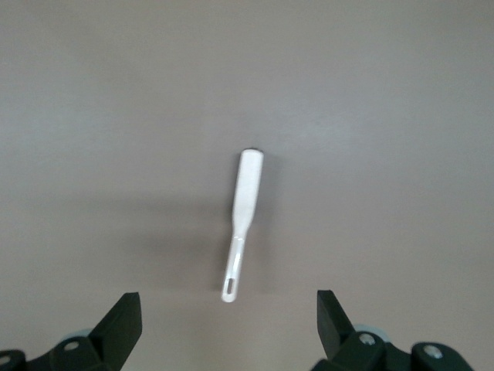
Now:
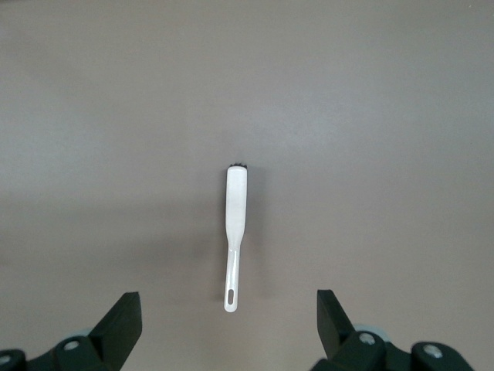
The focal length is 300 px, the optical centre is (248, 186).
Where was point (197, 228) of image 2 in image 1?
[203, 211]
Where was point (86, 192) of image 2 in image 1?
[91, 160]
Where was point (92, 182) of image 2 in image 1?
[99, 151]
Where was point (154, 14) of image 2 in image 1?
out of view
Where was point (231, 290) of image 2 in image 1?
[231, 279]
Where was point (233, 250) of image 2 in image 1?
[238, 237]
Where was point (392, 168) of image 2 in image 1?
[415, 171]
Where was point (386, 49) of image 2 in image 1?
[423, 45]
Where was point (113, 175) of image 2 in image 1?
[122, 146]
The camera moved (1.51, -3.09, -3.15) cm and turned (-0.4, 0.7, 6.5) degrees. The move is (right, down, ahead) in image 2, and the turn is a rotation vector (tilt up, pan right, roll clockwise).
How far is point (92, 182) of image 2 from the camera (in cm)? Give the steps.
In image 1: (99, 151)
Lens distortion: small
Without the rotation = (99, 151) rotated by (0.4, -0.7, -6.5) degrees = (91, 166)
Parallax in y = 166 − 182 = -16 px
Pixels from centre = 166 − 186 = -20 px
Depth = (focal length × move down − pixels from centre × move ahead) ÷ parallax = (300 × (-3.09) − (-20) × (-3.15)) ÷ (-16) = (-927 − 63) ÷ (-16) = -990 ÷ (-16) = 61.9 cm
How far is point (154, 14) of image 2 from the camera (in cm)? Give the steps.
In image 1: out of view, so can't triangulate
Depth by eye ≈ 59.6 cm
